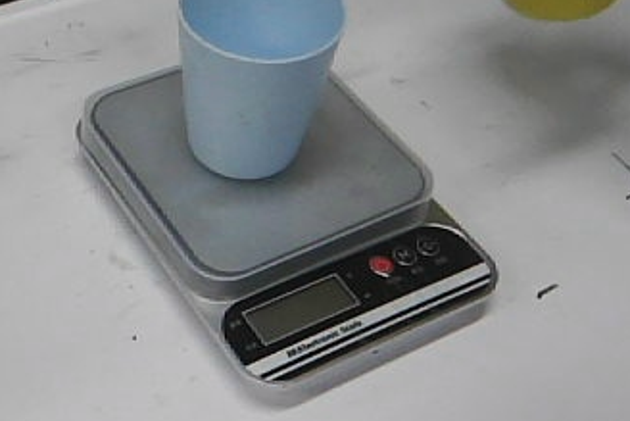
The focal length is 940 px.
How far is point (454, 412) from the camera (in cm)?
43.6
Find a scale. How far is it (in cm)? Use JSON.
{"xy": [321, 270], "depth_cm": 45.6}
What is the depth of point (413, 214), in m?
0.476
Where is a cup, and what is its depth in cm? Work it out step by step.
Location: (262, 22)
Edge pixels: (183, 68), (329, 68)
Size in pixels = 329 - 183 = 146 px
Actual size: about 6.4 cm
Distance = focal length * actual size / size in pixels = 940 * 6.4 / 146 = 41.2 cm
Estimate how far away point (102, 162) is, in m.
0.486
